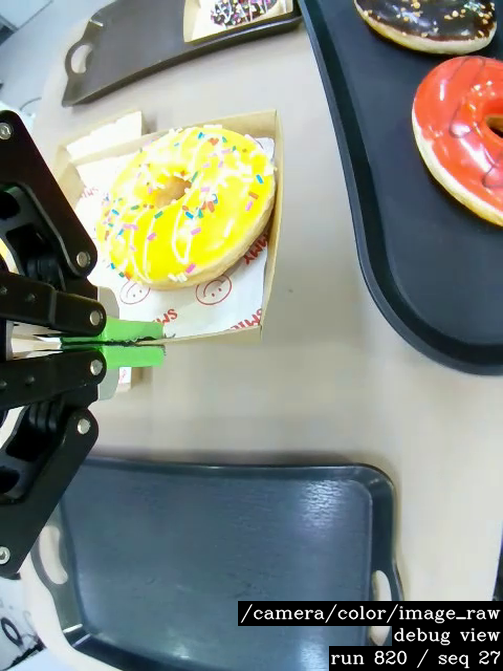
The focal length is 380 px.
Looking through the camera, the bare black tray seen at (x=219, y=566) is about 318 mm away.
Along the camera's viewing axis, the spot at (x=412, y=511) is 274 mm out.
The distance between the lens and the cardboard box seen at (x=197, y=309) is 156 mm.
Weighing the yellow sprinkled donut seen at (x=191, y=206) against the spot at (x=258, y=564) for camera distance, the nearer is the yellow sprinkled donut seen at (x=191, y=206).
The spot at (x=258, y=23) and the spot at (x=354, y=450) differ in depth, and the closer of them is the spot at (x=354, y=450).
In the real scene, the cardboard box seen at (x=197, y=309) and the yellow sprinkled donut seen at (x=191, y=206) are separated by 43 mm, point to point.
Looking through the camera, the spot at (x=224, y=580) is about 314 mm away.
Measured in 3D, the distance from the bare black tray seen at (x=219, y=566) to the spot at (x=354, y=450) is 172 mm.
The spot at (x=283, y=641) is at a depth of 287 mm.
